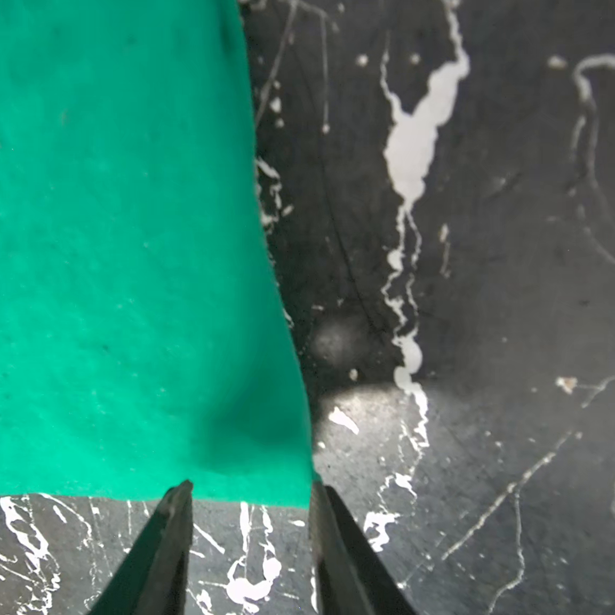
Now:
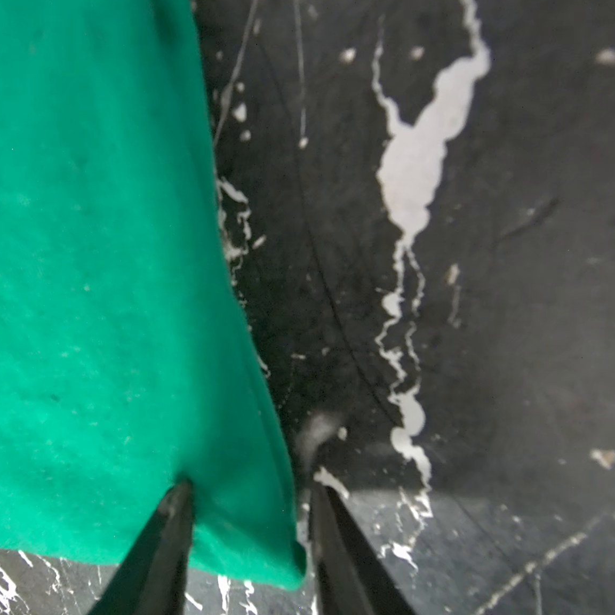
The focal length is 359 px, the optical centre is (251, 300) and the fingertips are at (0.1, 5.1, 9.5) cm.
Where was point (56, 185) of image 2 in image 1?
[132, 155]
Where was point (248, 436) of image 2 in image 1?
[272, 385]
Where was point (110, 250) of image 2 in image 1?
[169, 211]
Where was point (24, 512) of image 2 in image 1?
[73, 452]
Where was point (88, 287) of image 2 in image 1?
[147, 244]
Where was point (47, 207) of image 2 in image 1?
[123, 173]
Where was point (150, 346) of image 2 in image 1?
[192, 298]
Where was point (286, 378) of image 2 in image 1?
[306, 327]
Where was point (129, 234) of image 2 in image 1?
[189, 194]
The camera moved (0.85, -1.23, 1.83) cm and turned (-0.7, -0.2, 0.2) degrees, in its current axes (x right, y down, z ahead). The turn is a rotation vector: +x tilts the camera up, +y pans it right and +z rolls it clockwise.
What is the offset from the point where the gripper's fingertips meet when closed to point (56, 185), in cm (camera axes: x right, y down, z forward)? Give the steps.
Match in image 1: (132, 155)
Lens distortion: small
Corrected for the turn = (132, 155) rotated by (0.7, 0.2, -0.2) degrees = (132, 150)
Disparity in x = 132 - 56 = 76 px
Pixels from centre = 132 - 251 = -119 px
Depth = (focal length * move right - pixels from centre * move ahead) / disparity = (359 * 0.85 - (-119) * 1.83) / 76 = (305.15 - (-217.77)) / 76 = 522.92 / 76 = 6.9 cm
Right of the camera = (x - centre x) * depth / focal length = (56 - 251) * 6.9 / 359 = -3.7 cm
Down from the camera = (y - centre y) * depth / focal length = (185 - 300) * 6.9 / 359 = -2.2 cm
Offset = (right, down, depth) - fingertips = (-3.7, -2.2, 6.9) - (0.1, 5.1, 9.5) = (-3.8, -7.3, -2.6) cm
If I closed now, would that point be between the fingertips? no
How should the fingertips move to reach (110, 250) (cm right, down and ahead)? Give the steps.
Match in image 1: (169, 211)
Lens distortion: small
Corrected for the turn = (169, 211) rotated by (0.7, 0.2, -0.2) degrees = (170, 207)
Disparity in x = 170 - 110 = 60 px
Pixels from centre = 170 - 251 = -81 px
Depth = (focal length * move right - pixels from centre * move ahead) / disparity = (359 * 0.85 - (-81) * 1.83) / 60 = (305.15 - (-148.23)) / 60 = 453.38 / 60 = 7.6 cm
Right of the camera = (x - centre x) * depth / focal length = (110 - 251) * 7.6 / 359 = -3.0 cm
Down from the camera = (y - centre y) * depth / focal length = (250 - 300) * 7.6 / 359 = -1.1 cm
Offset = (right, down, depth) - fingertips = (-3.0, -1.1, 7.6) - (0.1, 5.1, 9.5) = (-3.1, -6.2, -1.9) cm
If I closed now, would that point be between the fingertips? no
